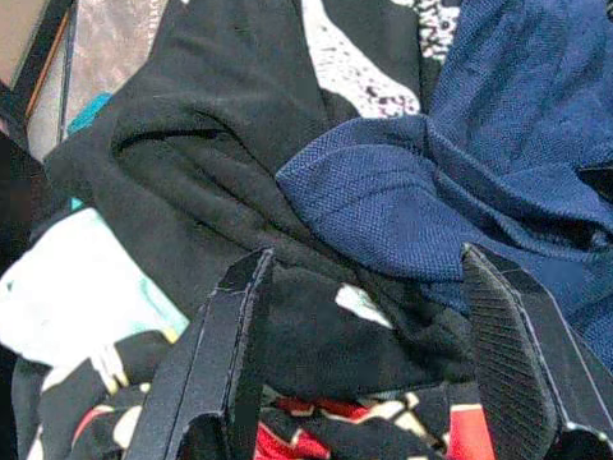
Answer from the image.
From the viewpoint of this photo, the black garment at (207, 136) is 170 mm away.
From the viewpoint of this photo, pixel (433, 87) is 215 mm away.
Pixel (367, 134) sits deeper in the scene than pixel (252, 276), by 87 mm.
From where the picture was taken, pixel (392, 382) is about 172 mm away.
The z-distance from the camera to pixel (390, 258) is 167 mm.
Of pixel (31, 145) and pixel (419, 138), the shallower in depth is pixel (419, 138).
